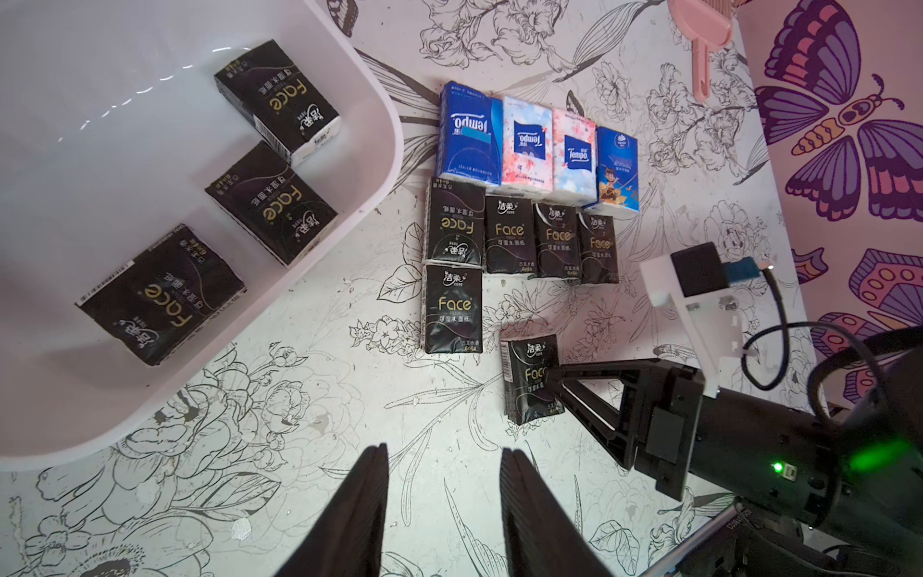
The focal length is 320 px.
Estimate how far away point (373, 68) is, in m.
0.264
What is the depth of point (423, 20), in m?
0.284
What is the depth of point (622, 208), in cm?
31.2
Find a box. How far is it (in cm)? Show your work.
Pixel: (264, 85)
Edges: (252, 124), (305, 77)
Span in the image = sqrt((305 - 252)**2 + (124 - 77)**2) = 71 px
Real span ~ 4.6 cm
Distance = focal length * real span / span in the image = 320 * 4.6 / 71 = 20.7 cm
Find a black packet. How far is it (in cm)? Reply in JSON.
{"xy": [155, 301], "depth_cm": 17.8}
